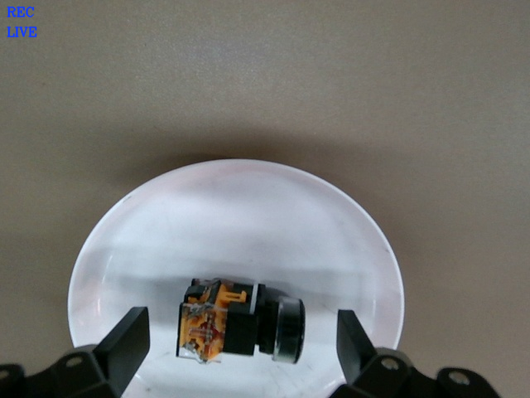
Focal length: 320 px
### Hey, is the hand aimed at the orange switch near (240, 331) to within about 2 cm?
Yes.

